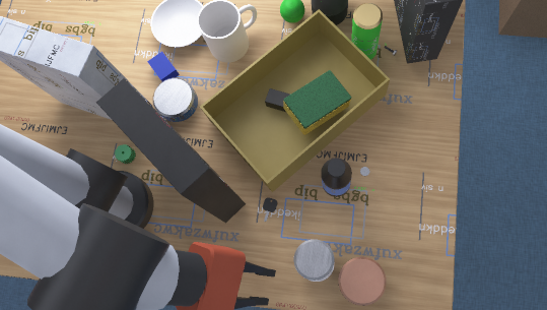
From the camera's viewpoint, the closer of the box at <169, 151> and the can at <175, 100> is the box.
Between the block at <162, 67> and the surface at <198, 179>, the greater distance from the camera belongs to the block at <162, 67>.
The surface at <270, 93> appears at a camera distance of 95.4 centimetres.
